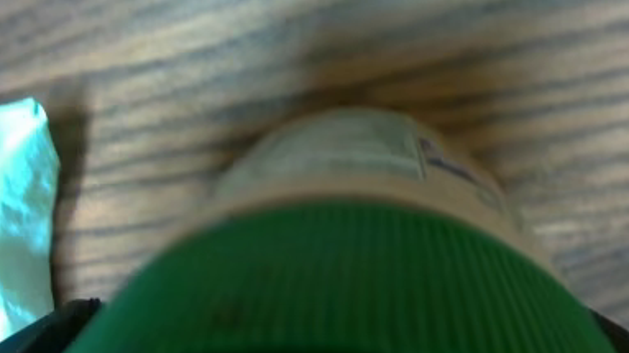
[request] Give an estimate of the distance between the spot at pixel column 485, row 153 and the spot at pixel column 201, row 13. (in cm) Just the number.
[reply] 6.8
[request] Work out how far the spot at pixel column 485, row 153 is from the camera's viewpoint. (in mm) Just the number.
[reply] 115
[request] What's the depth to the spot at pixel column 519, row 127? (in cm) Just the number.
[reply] 11.2
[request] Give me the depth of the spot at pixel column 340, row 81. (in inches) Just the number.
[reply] 4.5
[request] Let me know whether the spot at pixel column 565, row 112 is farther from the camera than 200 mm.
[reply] no
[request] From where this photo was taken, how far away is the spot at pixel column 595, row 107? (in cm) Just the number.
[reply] 11.0
